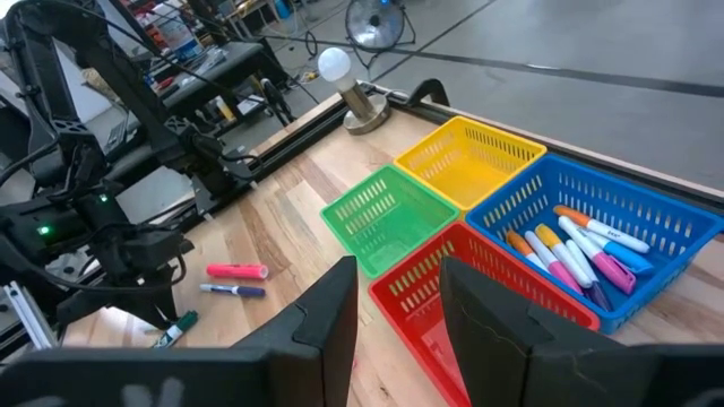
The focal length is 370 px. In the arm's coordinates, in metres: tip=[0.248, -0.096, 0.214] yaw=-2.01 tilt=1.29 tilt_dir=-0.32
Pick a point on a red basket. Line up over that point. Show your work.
Red basket: at (405, 293)
Spot straight below the gripper: below the picture
Gap right in the picture ≈ -0.049 m
Gap up in the picture ≈ 0.155 m
Picture right, in the arm's axes = (cos(yaw), sin(yaw)) = (cos(-2.01), sin(-2.01)) = (-0.425, -0.905)
Picture up, in the arm's axes = (-sin(yaw), cos(yaw)) = (0.905, -0.425)
Move = gap right × picture right + gap up × picture up = -0.049 × (-0.425, -0.905) + 0.155 × (0.905, -0.425) = (0.161, -0.022) m
New position = tip + move = (0.248, -0.096) + (0.161, -0.022) = (0.409, -0.118) m
Length of the move = √(0.161² + (-0.022)²) = 0.162 m
Already lined up (within 0.02 m)? 0.162 ≥ 0.02, so no
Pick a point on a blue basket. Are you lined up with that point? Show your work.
Blue basket: at (674, 226)
Spot straight below the gripper: below the picture
Gap right in the picture ≈ 0.176 m
Gap up in the picture ≈ 0.141 m
Picture right, in the arm's axes = (cos(yaw), sin(yaw)) = (cos(-2.01), sin(-2.01)) = (-0.425, -0.905)
Picture up, in the arm's axes = (-sin(yaw), cos(yaw)) = (0.905, -0.425)
Move = gap right × picture right + gap up × picture up = 0.176 × (-0.425, -0.905) + 0.141 × (0.905, -0.425) = (0.053, -0.219) m
New position = tip + move = (0.248, -0.096) + (0.053, -0.219) = (0.301, -0.315) m
Length of the move = √(0.053² + (-0.219)²) = 0.225 m
Lined up (within 0.02 m)? 0.225 ≥ 0.02, so no
